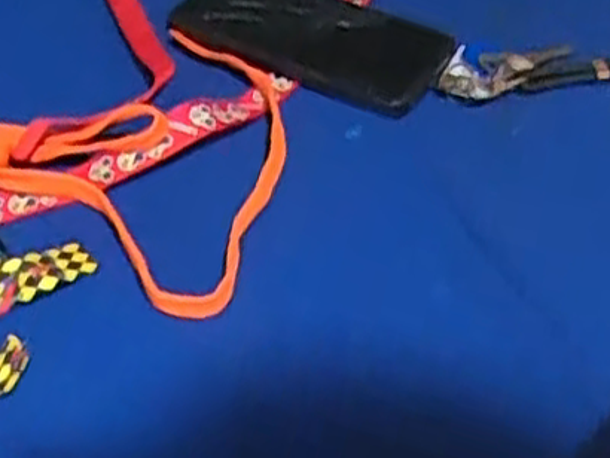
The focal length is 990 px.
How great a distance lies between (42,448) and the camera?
425 millimetres

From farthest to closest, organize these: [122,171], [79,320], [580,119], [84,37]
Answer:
[84,37]
[580,119]
[122,171]
[79,320]

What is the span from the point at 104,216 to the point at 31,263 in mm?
49

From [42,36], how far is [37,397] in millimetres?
383

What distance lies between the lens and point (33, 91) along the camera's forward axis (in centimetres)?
77.9

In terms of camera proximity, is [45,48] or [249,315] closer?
[249,315]

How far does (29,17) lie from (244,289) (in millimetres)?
365

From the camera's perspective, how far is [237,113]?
1.791ft

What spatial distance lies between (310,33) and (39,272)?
0.295 m

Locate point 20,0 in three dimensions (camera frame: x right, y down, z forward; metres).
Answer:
(-0.209, -0.168, 0.725)

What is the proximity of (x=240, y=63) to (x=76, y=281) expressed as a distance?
0.179 meters

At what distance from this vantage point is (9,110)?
0.799m

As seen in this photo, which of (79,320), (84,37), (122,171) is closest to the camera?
(79,320)

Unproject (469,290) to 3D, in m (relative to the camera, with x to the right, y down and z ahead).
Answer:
(0.080, 0.030, 0.488)

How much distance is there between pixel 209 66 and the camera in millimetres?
592

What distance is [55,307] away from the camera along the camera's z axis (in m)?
0.459

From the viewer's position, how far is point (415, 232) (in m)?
0.503

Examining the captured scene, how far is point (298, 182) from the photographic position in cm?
52.9

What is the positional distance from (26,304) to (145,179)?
0.341 feet

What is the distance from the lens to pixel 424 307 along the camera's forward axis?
478 millimetres

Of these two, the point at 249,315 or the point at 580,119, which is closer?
the point at 249,315

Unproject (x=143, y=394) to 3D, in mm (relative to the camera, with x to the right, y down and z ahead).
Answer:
(-74, 76, 454)

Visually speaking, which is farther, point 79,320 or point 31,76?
point 31,76
